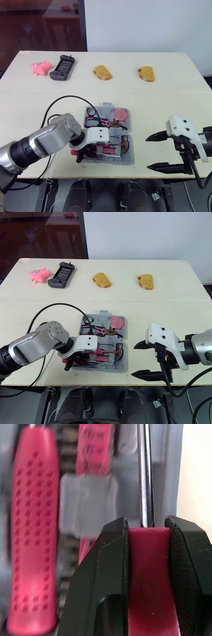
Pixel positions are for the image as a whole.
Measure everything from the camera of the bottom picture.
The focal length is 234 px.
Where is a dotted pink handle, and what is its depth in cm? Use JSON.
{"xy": [31, 526], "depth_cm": 11.3}
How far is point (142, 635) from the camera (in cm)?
8.0
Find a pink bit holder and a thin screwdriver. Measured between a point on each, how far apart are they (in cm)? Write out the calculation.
Pink bit holder: pixel (97, 424), depth ≈ 11.7 cm
Thin screwdriver: pixel (143, 471), depth ≈ 10.3 cm
Offset in the image plane ≈ 3.5 cm
Depth offset = 11.7 − 10.3 = 1.4 cm
Total distance = √(offset in the image plane² + depth offset²) = √(3.5² + 1.4²) = 3.8 cm
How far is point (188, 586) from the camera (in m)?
0.065
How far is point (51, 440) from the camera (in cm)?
11.4
